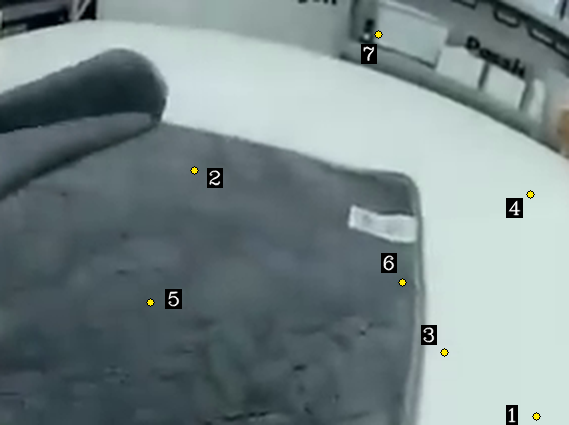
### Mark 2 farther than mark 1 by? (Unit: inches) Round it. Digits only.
5

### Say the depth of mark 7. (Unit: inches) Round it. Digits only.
94

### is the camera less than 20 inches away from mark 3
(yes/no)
Yes.

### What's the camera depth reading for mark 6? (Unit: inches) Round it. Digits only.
11

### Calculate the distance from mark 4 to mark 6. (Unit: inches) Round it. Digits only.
17

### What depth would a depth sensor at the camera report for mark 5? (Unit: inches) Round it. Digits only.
8

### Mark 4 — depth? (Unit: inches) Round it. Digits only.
22

